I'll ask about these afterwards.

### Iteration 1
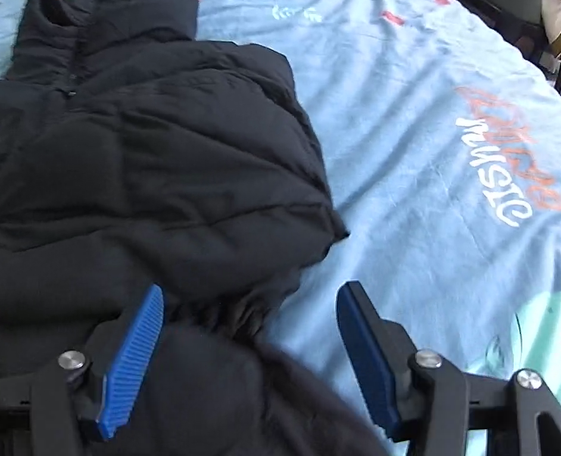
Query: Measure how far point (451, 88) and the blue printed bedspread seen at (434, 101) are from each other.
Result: 4.9 cm
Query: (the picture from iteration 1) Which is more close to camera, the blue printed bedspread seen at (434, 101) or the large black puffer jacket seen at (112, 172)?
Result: the large black puffer jacket
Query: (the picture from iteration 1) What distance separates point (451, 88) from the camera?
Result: 40.1 cm

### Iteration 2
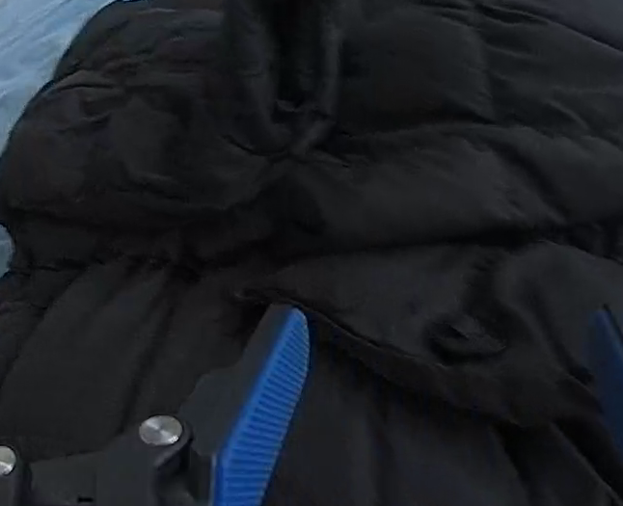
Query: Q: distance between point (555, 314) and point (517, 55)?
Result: 14.0 cm
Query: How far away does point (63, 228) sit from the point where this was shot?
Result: 36.9 cm

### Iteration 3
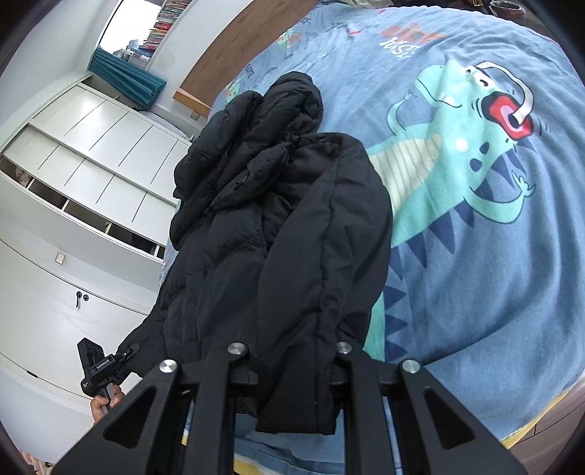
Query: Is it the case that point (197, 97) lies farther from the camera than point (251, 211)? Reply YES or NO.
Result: YES
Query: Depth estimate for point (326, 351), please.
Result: 7.6 cm
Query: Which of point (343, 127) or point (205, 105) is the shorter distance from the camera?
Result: point (343, 127)

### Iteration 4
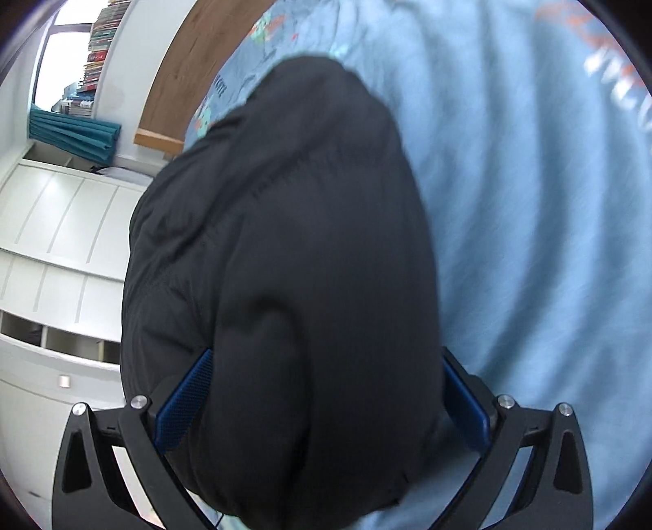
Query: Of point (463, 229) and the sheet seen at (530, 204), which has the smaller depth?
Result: the sheet seen at (530, 204)
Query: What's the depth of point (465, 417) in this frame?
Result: 6.5 cm
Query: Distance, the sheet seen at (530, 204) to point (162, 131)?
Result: 183.2 cm
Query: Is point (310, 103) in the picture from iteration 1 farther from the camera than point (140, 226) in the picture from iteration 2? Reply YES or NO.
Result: YES
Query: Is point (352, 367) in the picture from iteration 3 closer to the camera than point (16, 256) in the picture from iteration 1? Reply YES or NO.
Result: YES

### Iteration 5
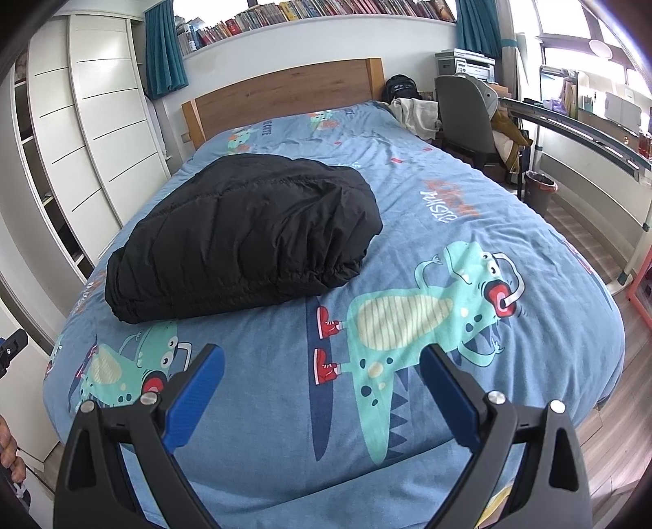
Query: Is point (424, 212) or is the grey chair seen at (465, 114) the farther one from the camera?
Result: the grey chair seen at (465, 114)
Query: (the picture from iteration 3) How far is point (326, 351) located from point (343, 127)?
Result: 28.6 cm
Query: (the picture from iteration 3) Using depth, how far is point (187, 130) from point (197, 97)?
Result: 43.1 cm
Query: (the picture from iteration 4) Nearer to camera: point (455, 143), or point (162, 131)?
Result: point (455, 143)
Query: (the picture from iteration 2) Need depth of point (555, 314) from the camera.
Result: 21.8 cm
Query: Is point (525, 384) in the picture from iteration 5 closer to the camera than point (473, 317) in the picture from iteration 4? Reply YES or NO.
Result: NO
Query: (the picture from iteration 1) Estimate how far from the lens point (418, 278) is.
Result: 25.7 cm
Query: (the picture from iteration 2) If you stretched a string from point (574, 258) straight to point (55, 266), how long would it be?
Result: 31.3 cm
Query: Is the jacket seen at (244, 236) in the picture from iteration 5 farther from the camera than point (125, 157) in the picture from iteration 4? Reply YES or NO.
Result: NO
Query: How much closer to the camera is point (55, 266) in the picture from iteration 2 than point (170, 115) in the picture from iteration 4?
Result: 74.3 cm
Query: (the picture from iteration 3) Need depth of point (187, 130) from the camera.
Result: 189.0 cm
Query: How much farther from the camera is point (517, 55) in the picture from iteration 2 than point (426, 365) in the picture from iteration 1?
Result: 20.0 cm
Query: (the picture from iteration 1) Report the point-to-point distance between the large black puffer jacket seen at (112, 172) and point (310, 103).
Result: 24.0 cm
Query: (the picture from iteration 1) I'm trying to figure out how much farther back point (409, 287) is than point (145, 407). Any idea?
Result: 10.6 cm
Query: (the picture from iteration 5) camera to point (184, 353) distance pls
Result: 34.8 cm
